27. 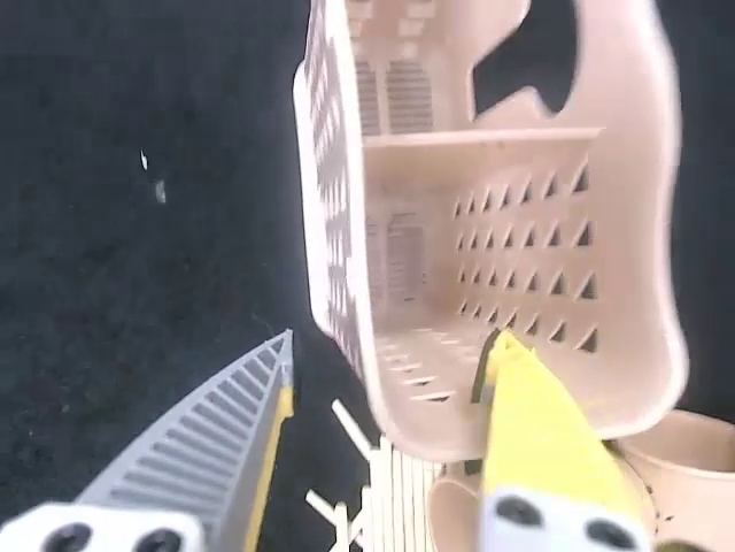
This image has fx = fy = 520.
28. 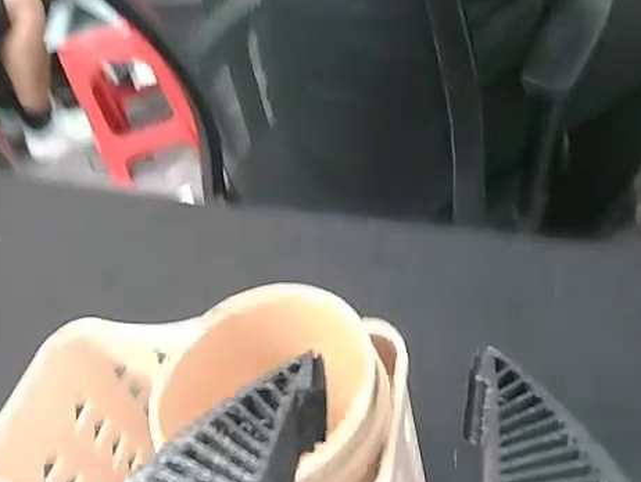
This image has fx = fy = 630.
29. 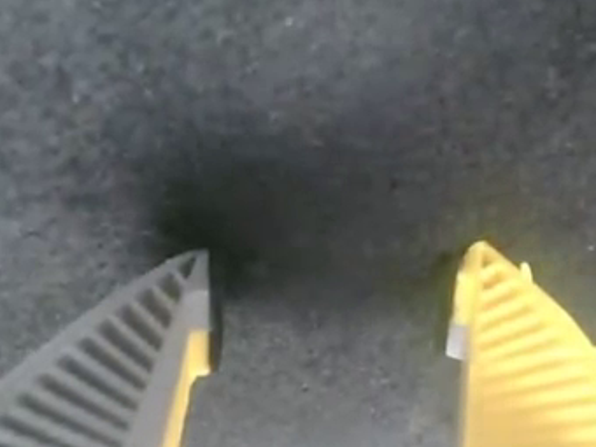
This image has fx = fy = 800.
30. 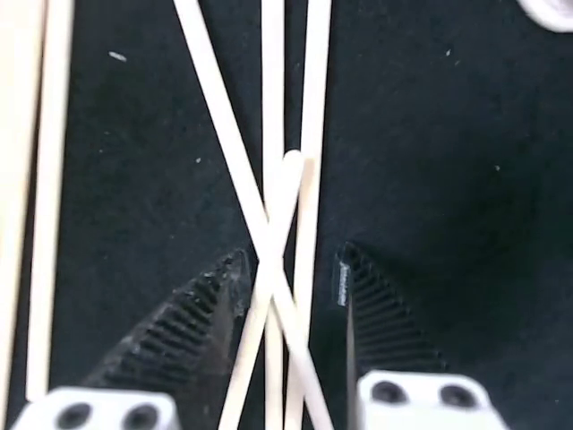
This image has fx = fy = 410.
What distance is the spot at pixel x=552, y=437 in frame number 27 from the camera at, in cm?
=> 9.2
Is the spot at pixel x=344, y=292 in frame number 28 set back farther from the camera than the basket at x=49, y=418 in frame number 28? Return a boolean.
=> true
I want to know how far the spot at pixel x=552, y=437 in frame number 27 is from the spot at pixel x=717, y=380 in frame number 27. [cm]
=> 26.7
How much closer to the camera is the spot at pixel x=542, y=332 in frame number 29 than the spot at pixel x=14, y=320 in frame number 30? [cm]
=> 2.2
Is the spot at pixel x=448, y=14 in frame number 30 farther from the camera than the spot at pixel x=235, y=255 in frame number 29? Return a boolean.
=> false
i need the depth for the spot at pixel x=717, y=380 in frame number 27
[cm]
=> 29.5
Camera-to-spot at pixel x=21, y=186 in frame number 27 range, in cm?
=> 25.0
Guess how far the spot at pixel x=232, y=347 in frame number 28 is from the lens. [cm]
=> 22.0
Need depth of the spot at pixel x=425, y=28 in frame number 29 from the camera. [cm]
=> 10.7
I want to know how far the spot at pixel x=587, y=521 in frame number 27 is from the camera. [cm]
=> 7.3
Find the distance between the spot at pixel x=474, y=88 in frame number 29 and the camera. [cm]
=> 11.5
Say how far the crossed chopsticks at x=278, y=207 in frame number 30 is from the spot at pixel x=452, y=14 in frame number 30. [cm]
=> 7.1
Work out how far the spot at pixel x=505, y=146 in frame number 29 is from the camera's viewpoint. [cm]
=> 12.3
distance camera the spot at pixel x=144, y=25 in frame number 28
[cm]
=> 65.0
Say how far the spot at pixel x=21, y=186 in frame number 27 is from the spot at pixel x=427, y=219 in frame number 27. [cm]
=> 19.3
